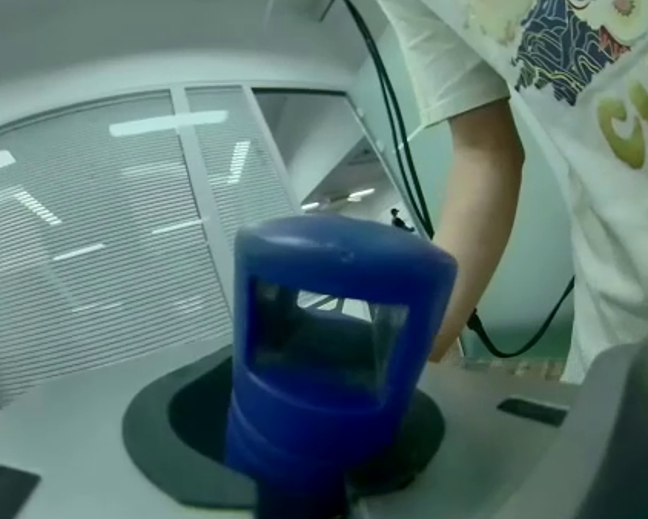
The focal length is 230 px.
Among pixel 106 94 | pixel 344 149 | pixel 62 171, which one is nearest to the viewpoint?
pixel 62 171

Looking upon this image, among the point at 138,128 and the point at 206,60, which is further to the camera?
the point at 206,60

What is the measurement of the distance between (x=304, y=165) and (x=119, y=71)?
278.4 cm

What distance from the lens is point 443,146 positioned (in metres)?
1.379

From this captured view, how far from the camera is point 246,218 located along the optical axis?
1.085 metres

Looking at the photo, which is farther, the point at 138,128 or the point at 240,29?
the point at 240,29

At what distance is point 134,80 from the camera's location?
2.776ft

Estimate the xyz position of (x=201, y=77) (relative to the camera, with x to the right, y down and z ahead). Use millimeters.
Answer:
(-752, -1174, 1079)

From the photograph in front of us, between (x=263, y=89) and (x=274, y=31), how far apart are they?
94.6 centimetres

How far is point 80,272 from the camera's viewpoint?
0.662 meters

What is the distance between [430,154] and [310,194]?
2.393 m

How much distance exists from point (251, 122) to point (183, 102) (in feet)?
1.429

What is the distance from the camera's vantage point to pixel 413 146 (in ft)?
5.036

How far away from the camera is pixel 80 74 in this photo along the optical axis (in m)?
0.652

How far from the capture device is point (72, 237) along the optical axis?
0.656 metres

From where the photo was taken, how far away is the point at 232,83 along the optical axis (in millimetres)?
1177

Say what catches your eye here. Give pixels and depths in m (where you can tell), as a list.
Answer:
- blinds (69, 290): 0.627 m
- blue handle (338, 318)

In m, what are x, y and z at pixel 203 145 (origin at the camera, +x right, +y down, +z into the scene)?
(-0.633, -0.609, 1.030)
